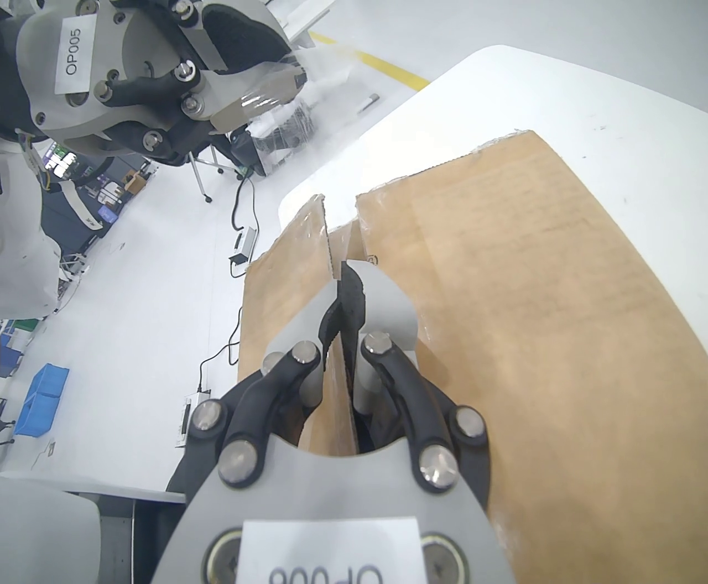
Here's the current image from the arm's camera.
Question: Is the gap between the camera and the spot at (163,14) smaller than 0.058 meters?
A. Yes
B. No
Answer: B.

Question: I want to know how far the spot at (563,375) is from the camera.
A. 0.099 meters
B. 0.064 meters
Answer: A.

